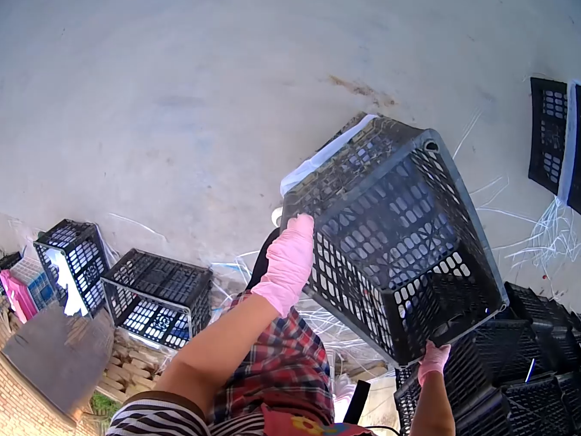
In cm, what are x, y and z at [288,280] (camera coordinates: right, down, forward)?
(-0.3, 9.0, 37.2)

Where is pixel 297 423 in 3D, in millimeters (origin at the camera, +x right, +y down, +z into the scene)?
(9, 229, 232)

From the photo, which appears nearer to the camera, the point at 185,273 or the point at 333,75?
the point at 333,75

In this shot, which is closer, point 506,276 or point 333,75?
point 333,75

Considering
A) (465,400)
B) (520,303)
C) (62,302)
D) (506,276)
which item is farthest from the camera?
(62,302)

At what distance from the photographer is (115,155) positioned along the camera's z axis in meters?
0.954

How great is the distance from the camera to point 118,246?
3.987 feet

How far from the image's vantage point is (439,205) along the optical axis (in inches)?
25.59

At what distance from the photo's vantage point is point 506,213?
89.6cm

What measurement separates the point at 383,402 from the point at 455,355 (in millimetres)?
981

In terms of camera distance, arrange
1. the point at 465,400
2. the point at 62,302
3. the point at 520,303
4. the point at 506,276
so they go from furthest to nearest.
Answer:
the point at 62,302
the point at 506,276
the point at 520,303
the point at 465,400

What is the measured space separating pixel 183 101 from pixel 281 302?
31.58 inches

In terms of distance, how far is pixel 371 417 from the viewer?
1.321 meters

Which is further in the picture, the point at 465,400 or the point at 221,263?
the point at 221,263

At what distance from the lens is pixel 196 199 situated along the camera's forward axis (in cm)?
105.1

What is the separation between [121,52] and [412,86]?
1.151 meters

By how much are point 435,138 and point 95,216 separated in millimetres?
1533

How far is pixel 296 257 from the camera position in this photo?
38.5 centimetres

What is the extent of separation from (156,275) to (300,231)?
3.214 feet

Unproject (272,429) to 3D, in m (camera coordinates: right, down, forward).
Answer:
(-0.017, 0.207, 0.199)

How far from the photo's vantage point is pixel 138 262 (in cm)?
116.2

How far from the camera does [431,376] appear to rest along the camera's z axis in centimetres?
42.1

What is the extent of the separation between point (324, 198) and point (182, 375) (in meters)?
0.520
